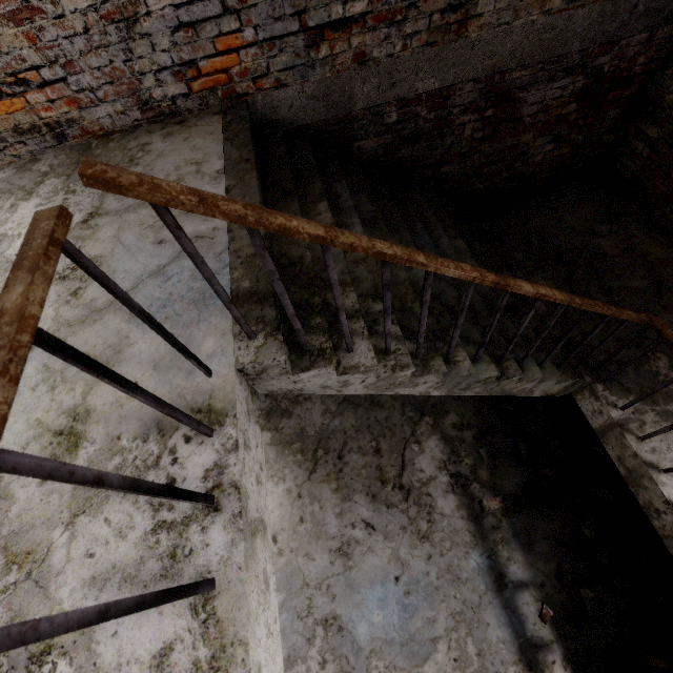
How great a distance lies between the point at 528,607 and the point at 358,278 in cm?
395

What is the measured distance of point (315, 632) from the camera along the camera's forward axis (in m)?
3.68

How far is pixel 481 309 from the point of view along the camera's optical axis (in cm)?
263

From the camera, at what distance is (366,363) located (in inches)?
68.6

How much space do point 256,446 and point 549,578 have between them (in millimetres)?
4025

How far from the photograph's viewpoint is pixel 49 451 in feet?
4.49

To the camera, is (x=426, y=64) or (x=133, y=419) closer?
(x=133, y=419)

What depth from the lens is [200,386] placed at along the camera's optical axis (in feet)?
4.66

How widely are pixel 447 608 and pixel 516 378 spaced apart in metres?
2.93

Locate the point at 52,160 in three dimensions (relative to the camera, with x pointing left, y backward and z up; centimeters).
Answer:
(224, -265, 139)

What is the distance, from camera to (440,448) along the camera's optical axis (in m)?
4.45

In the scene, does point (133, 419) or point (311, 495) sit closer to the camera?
point (133, 419)

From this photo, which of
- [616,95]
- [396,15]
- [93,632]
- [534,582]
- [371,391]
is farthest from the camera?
[534,582]

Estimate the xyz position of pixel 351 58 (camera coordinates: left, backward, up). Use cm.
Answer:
(-12, -262, 216)

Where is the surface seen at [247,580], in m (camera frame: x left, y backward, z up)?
(0.28, -1.06, -0.77)

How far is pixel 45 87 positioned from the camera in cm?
239

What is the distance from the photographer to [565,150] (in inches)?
147

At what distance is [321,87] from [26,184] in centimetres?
237

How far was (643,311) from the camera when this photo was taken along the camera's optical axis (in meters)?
3.09

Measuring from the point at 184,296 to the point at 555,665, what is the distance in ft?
15.6

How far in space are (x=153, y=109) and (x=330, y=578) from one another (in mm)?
4951

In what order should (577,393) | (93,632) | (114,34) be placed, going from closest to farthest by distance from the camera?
(93,632)
(114,34)
(577,393)
